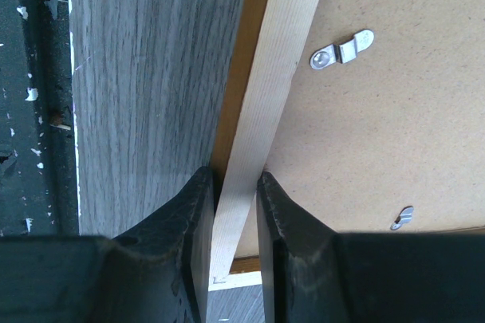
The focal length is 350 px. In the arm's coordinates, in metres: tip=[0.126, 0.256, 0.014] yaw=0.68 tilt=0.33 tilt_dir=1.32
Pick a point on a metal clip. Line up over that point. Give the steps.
Metal clip: at (341, 53)
Where the gripper would land: (235, 177)
Gap right in the picture ≈ 0.038 m
Gap up in the picture ≈ 0.054 m
Picture right, in the arm's axes = (cos(yaw), sin(yaw)) = (cos(0.68), sin(0.68)) = (0.778, 0.629)
Picture up, in the arm's axes = (-sin(yaw), cos(yaw)) = (-0.629, 0.778)
Move = gap right × picture right + gap up × picture up = 0.038 × (0.778, 0.629) + 0.054 × (-0.629, 0.778) = (-0.004, 0.066) m
New position = tip + move = (0.126, 0.256) + (-0.004, 0.066) = (0.122, 0.322) m
Length of the move = √((-0.004)² + 0.066²) = 0.066 m
Lined up to begin with (within 0.02 m)? 0.066 ≥ 0.02, so no
